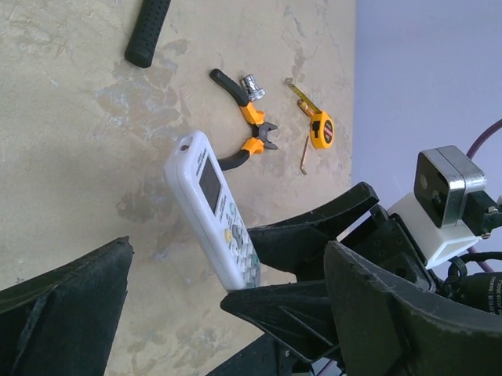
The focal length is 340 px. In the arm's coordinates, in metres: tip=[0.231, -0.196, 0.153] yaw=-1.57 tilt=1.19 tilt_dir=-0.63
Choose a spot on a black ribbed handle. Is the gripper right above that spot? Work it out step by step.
Black ribbed handle: pixel (140, 50)
Where the gripper would land: (63, 226)
Gap right in the image: about 0.045 m
Gap up in the image: about 0.131 m
Image right, in the arm's axes = (cos(yaw), sin(yaw)) = (cos(-1.57), sin(-1.57)) = (0.001, -1.000)
Image up, in the arm's axes = (-sin(yaw), cos(yaw)) = (1.000, 0.001)
Move = gap right * image right + gap up * image up = 0.045 * (0.001, -1.000) + 0.131 * (1.000, 0.001) = (0.131, -0.045) m
New position = tip + move = (0.231, -0.196) + (0.131, -0.045) = (0.362, -0.241) m
Length of the move = sqrt(0.131^2 + (-0.045)^2) = 0.139 m
Lined up (within 0.02 m)? 0.139 >= 0.02, so no
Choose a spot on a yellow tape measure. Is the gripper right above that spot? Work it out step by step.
Yellow tape measure: pixel (322, 127)
Where the gripper would land: (63, 226)
Gap right in the image: about 0.405 m
Gap up in the image: about 0.133 m
Image right, in the arm's axes = (cos(yaw), sin(yaw)) = (cos(-1.57), sin(-1.57)) = (0.001, -1.000)
Image up, in the arm's axes = (-sin(yaw), cos(yaw)) = (1.000, 0.001)
Move = gap right * image right + gap up * image up = 0.405 * (0.001, -1.000) + 0.133 * (1.000, 0.001) = (0.133, -0.405) m
New position = tip + move = (0.231, -0.196) + (0.133, -0.405) = (0.364, -0.601) m
Length of the move = sqrt(0.133^2 + (-0.405)^2) = 0.426 m
Lined up (within 0.02 m)? 0.426 >= 0.02, so no
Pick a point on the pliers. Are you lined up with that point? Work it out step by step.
Pliers: pixel (258, 142)
Where the gripper would land: (63, 226)
Gap right in the image: about 0.218 m
Gap up in the image: about 0.083 m
Image right, in the arm's axes = (cos(yaw), sin(yaw)) = (cos(-1.57), sin(-1.57)) = (0.001, -1.000)
Image up, in the arm's axes = (-sin(yaw), cos(yaw)) = (1.000, 0.001)
Move = gap right * image right + gap up * image up = 0.218 * (0.001, -1.000) + 0.083 * (1.000, 0.001) = (0.083, -0.218) m
New position = tip + move = (0.231, -0.196) + (0.083, -0.218) = (0.314, -0.414) m
Length of the move = sqrt(0.083^2 + (-0.218)^2) = 0.233 m
Lined up (within 0.02 m)? 0.233 >= 0.02, so no
